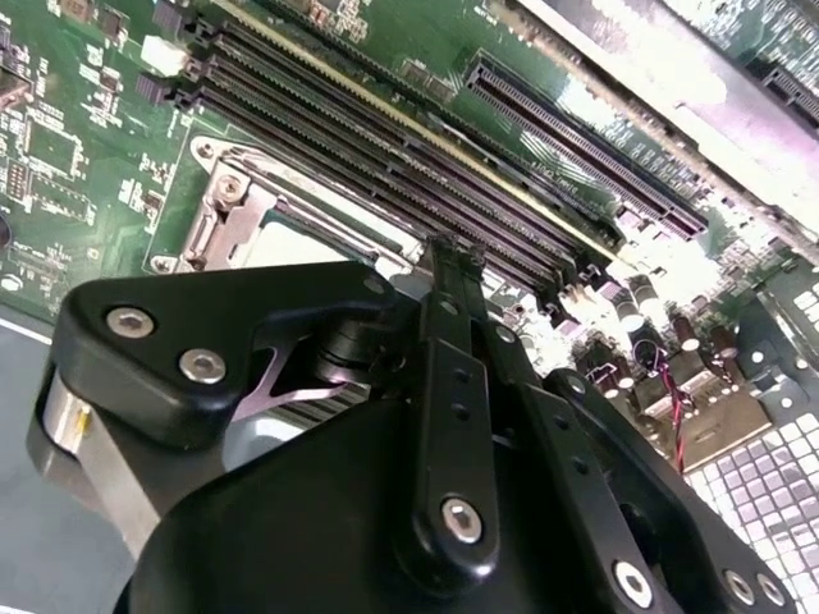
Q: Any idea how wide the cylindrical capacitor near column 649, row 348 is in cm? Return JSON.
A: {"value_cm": 1}
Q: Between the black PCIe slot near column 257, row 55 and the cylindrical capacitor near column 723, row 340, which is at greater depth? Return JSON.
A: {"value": "cylindrical capacitor"}
